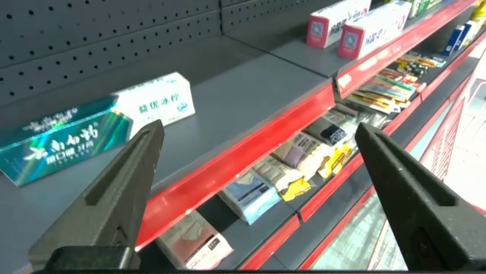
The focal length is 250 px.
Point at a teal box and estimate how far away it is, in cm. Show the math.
Location: (250, 196)
Opposite edges: (233, 210), (267, 182)
Size in the image = sqrt((267 - 233)^2 + (210 - 182)^2) = 44 px
True size: about 12.7 cm
Distance from the camera = focal length * true size / size in the image = 250 * 12.7 / 44 = 72.2 cm
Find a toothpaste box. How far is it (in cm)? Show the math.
Location: (59, 140)
Opposite edges: (86, 103), (103, 151)
Size in the image = sqrt((103 - 86)^2 + (151 - 103)^2) = 51 px
True size: about 6.1 cm
Distance from the camera = focal length * true size / size in the image = 250 * 6.1 / 51 = 29.9 cm
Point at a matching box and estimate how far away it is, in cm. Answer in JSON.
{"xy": [377, 27], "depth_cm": 44.9}
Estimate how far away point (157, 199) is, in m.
0.27
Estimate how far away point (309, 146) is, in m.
0.80
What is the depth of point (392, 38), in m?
0.53
